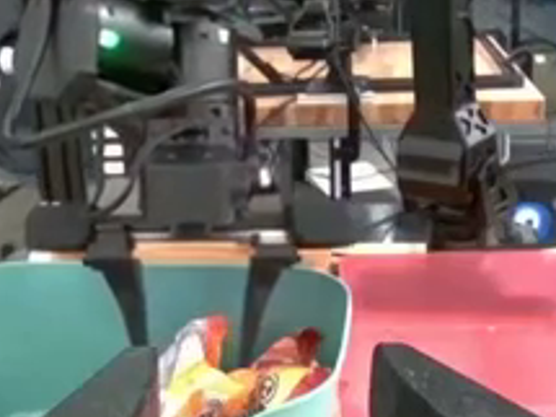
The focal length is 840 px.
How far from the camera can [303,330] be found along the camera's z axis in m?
0.537

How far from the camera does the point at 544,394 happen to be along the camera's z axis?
0.625m

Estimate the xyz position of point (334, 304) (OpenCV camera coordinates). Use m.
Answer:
(0.034, 0.059, 0.526)

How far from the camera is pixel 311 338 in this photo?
20.70 inches

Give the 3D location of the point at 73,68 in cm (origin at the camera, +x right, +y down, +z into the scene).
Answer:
(-10.3, -7.0, 42.0)

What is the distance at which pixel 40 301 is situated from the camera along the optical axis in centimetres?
58.3

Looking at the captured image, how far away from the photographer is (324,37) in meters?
1.756

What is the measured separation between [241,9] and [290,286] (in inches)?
7.01

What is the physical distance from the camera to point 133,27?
0.439 m

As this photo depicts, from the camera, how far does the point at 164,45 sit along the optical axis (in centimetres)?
45.5

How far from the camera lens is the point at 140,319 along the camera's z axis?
49.2 cm

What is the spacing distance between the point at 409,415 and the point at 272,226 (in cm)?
40.0

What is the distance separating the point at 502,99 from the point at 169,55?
1.345 meters

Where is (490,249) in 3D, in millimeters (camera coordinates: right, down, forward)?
(179, 36, 741)

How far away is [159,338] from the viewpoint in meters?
0.576

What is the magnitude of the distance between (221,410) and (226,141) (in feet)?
0.476

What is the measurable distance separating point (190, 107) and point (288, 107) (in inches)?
51.90
